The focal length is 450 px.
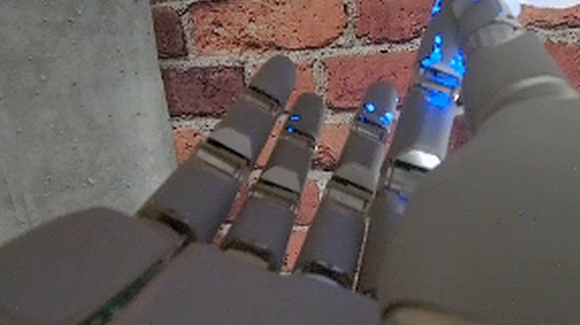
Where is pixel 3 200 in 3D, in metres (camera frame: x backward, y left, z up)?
(-0.504, 0.284, -0.036)

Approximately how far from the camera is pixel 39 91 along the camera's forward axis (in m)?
0.541

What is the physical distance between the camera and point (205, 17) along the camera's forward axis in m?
0.563

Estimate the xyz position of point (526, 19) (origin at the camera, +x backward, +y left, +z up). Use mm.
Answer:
(-416, -235, 132)

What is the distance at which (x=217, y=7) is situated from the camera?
21.75 inches

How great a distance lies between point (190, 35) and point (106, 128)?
158 millimetres

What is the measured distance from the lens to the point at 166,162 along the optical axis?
25.78 inches

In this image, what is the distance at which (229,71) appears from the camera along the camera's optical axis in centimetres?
57.2

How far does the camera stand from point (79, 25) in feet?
1.922

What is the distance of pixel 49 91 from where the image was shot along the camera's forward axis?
0.550 metres

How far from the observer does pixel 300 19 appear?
1.690ft

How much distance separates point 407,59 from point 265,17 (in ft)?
0.562

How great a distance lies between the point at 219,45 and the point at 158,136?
156 mm

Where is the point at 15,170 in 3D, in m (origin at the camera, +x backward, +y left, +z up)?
(-0.515, 0.278, -0.008)

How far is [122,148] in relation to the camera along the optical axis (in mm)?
638

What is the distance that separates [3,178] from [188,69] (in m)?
0.222
